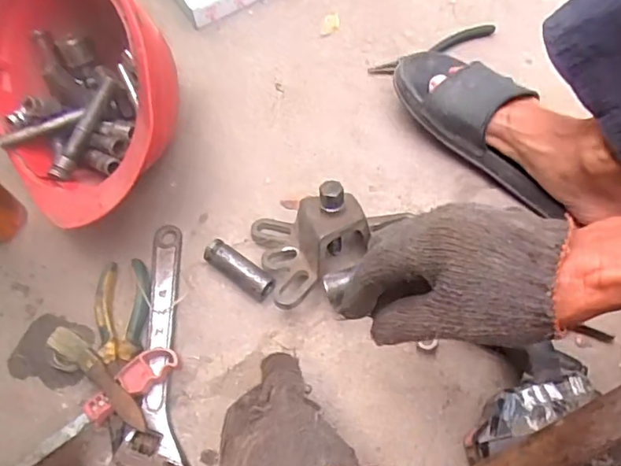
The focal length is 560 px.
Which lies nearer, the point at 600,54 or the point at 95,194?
the point at 600,54

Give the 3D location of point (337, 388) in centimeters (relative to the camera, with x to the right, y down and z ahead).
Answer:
(2.6, 15.1, 54.3)

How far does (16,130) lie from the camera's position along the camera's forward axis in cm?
60.3

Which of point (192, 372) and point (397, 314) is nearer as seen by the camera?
point (397, 314)

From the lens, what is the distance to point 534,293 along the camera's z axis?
0.996 ft

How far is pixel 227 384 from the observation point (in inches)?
21.74

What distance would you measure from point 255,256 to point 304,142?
0.157m

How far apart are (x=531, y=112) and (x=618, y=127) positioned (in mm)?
96

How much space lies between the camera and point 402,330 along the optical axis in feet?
1.155

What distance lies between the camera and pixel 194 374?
0.555 m

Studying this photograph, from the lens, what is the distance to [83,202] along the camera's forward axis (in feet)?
1.796

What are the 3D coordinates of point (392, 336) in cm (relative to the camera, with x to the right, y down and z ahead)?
(5.3, 6.7, 36.0)

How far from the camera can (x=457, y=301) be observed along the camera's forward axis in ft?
1.052

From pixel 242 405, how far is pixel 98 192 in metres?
0.255

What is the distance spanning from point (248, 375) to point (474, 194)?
316mm

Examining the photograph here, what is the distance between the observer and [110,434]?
1.727 ft

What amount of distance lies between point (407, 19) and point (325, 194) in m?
0.343

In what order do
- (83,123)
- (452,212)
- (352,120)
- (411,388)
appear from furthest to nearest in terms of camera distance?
(352,120) > (83,123) > (411,388) > (452,212)

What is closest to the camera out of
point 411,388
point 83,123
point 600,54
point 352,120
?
point 600,54

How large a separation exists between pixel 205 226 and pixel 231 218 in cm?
3.0

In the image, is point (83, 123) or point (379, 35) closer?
point (83, 123)

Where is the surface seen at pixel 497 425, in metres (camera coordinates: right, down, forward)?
(0.155, 0.159, 0.461)

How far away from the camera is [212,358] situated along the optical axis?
56.2 cm
